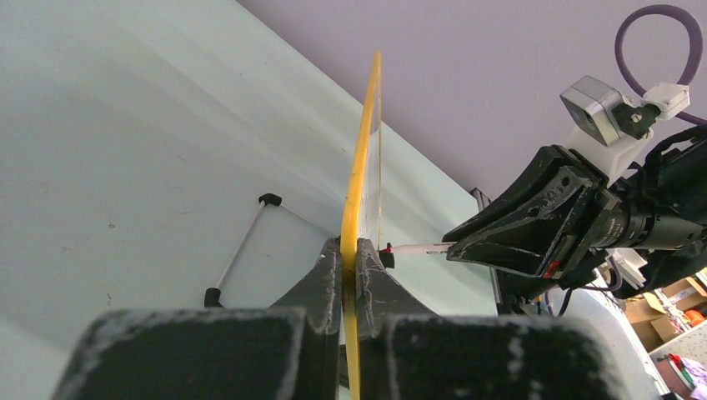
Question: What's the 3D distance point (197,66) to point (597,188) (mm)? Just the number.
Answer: 472

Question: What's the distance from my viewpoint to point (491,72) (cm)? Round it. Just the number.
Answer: 74

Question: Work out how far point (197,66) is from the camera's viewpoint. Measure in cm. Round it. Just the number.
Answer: 47

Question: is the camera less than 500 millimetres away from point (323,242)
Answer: Yes

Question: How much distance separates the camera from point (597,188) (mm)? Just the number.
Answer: 267

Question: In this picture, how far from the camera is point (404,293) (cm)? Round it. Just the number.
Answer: 9

